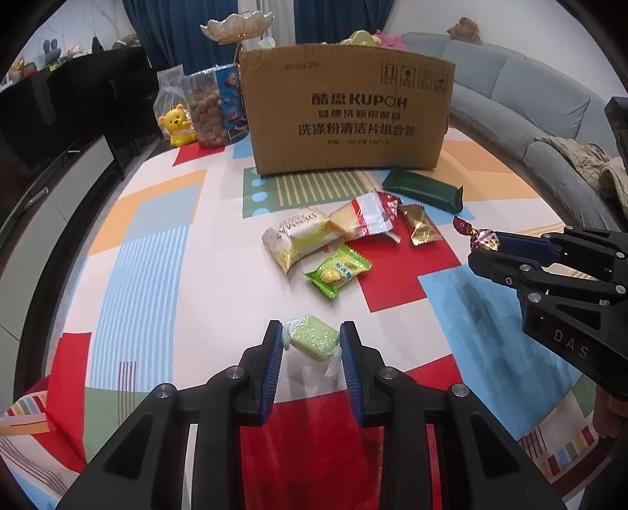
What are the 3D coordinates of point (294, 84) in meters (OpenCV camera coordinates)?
(-0.016, -0.176, 0.184)

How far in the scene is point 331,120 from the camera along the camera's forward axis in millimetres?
220

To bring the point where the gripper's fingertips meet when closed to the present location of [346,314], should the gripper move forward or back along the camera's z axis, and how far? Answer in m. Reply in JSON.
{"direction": "forward", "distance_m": 0.032}

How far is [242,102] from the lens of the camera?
0.324m

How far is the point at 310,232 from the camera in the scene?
0.571ft

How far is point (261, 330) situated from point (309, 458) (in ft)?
0.296

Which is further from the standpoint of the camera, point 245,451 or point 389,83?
point 389,83

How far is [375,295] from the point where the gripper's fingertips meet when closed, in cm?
6.3

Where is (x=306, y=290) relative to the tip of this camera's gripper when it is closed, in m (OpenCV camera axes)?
(-0.003, -0.018, 0.046)

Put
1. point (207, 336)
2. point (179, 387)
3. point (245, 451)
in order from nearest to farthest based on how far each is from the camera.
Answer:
point (245, 451) < point (179, 387) < point (207, 336)

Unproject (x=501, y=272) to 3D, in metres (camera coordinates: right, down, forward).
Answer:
(0.110, 0.003, 0.108)

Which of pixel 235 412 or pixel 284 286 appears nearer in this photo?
pixel 235 412

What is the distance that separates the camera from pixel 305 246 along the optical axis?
0.578 feet

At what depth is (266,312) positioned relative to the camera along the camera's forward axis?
0.166 meters

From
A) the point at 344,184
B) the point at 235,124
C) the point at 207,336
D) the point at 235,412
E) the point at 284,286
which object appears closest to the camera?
the point at 235,412

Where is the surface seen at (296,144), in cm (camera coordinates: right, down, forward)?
(-1.6, -13.3, 23.9)

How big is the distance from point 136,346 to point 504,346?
0.944ft

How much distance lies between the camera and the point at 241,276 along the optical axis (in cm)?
18.7

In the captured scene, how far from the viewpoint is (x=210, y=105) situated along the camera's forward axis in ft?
0.962

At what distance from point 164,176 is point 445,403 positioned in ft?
1.376

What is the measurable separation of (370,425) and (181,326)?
0.152 meters

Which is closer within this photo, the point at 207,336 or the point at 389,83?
the point at 207,336

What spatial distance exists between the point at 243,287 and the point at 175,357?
0.076 meters

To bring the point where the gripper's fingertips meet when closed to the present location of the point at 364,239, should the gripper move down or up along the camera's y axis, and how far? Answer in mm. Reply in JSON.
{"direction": "up", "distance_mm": 59}

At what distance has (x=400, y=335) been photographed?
0.150 metres

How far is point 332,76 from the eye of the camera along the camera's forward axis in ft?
0.588

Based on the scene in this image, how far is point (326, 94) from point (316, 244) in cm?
15.6
